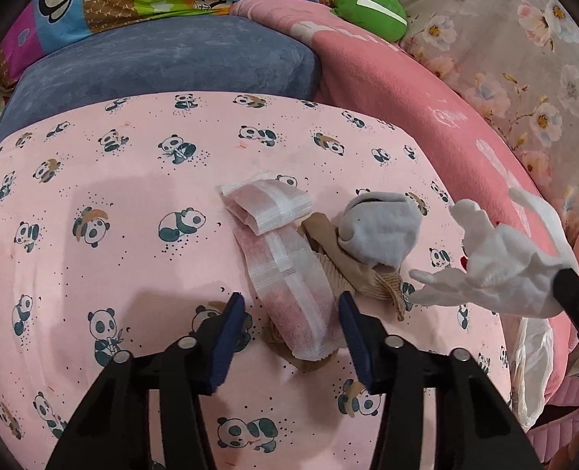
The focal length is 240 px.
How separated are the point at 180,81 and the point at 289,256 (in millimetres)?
355

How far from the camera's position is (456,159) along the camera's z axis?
1.038ft

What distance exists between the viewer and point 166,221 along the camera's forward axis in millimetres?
140

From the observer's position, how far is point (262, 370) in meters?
0.12

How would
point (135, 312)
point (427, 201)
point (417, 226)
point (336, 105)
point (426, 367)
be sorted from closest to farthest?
point (426, 367), point (135, 312), point (417, 226), point (427, 201), point (336, 105)

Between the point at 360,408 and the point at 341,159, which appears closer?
the point at 360,408

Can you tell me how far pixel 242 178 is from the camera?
17.3 cm

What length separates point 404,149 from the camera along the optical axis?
0.29m

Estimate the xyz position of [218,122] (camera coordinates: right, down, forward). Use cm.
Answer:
(-6.6, -10.5, 19.7)

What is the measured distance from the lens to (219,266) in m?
0.14

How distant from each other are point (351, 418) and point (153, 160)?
23.4 cm

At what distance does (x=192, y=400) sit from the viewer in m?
0.05

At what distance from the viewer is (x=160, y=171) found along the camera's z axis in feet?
0.51

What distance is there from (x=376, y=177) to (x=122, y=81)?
0.37 metres

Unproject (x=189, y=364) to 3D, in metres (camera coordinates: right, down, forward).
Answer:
(-0.034, 0.044, 0.067)

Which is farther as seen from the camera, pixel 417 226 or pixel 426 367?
pixel 417 226

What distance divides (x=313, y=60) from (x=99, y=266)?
1.866 feet

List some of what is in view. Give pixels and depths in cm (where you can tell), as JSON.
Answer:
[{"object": "green pillow", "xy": [369, 9]}, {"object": "grey sock", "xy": [384, 226], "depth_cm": 13.3}, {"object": "pink blanket", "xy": [403, 100], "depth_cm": 34.7}, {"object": "pink panda sheet", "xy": [96, 200], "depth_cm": 12.9}, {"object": "blue cushion", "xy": [165, 70], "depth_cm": 26.6}, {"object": "brown stocking", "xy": [349, 276], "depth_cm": 14.2}]
